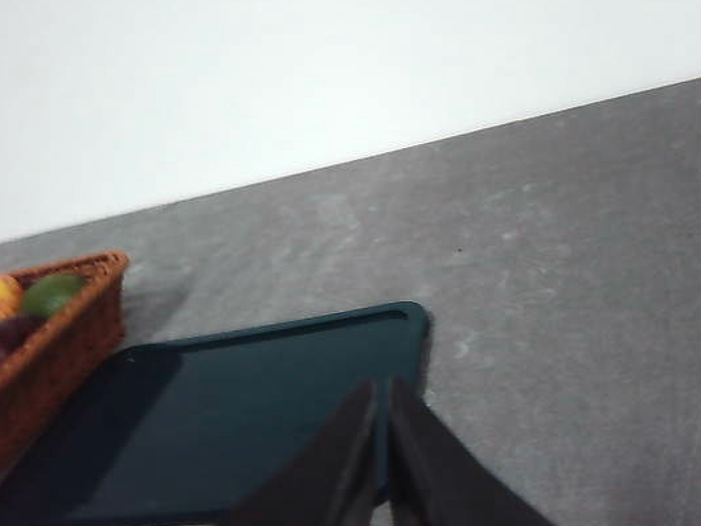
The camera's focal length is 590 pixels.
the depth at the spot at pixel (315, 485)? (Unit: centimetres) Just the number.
8.2
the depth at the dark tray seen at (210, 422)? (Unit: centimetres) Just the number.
37.8
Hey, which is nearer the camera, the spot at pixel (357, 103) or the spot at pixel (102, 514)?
spot at pixel (102, 514)
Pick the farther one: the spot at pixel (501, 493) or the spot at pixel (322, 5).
spot at pixel (322, 5)
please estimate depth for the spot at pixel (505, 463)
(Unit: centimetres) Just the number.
28.0
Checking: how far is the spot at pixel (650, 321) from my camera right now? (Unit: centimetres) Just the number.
32.8
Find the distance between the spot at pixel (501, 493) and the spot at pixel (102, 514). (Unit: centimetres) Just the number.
31.8
